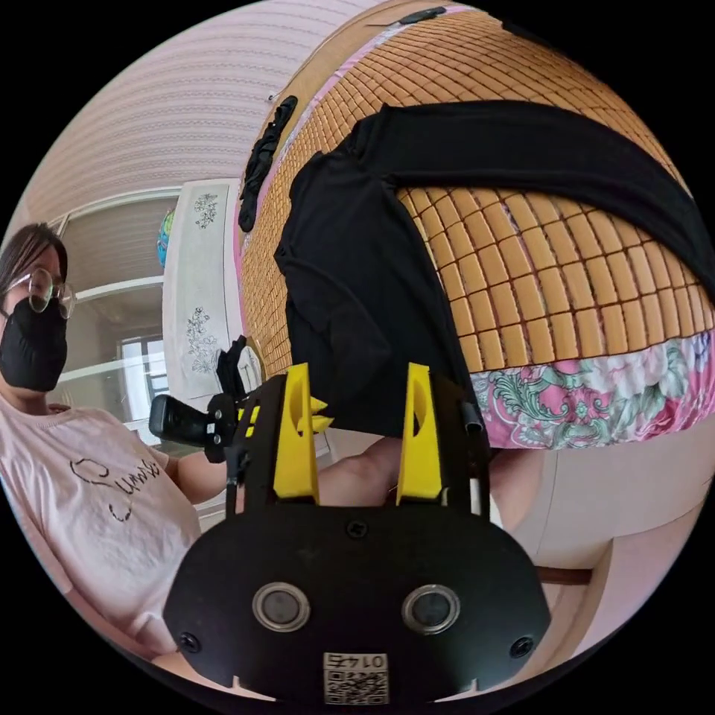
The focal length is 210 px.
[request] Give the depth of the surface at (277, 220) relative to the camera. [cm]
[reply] 54.3 cm
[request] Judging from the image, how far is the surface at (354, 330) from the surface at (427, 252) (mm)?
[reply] 150 mm
